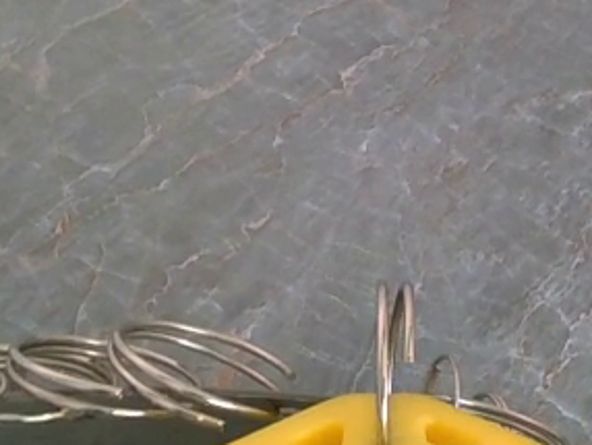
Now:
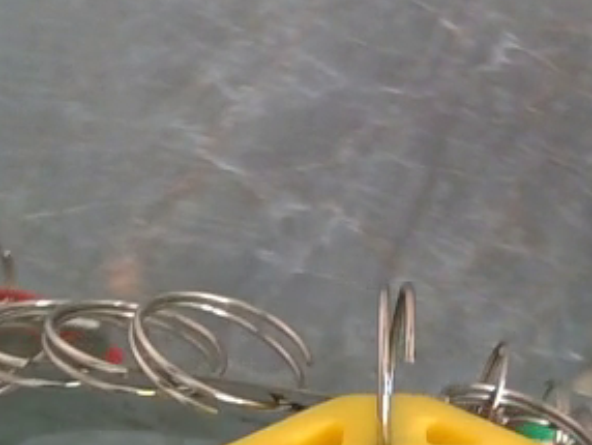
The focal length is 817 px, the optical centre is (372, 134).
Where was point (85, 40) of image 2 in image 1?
[419, 238]
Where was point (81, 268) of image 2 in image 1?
out of view
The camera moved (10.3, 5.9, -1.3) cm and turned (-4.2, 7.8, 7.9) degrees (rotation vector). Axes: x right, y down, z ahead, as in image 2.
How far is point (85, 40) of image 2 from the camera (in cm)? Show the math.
Match in image 1: (419, 238)
Lens distortion: small
With the camera's turn undone = (419, 238) rotated by (4.2, -7.8, -7.9) degrees = (318, 178)
Disparity in x = 318 - 85 = 233 px
Pixels from centre = 318 - 372 = -54 px
Depth = (focal length × move right - pixels from centre × move ahead) / disparity = (817 × 10.3 - (-54) × (-1.3)) / 233 = (8415.1 - 70.2) / 233 = 8344.9 / 233 = 35.8 cm
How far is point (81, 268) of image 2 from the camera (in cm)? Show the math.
Match in image 1: out of view, so can't triangulate
Depth ≈ 29.1 cm
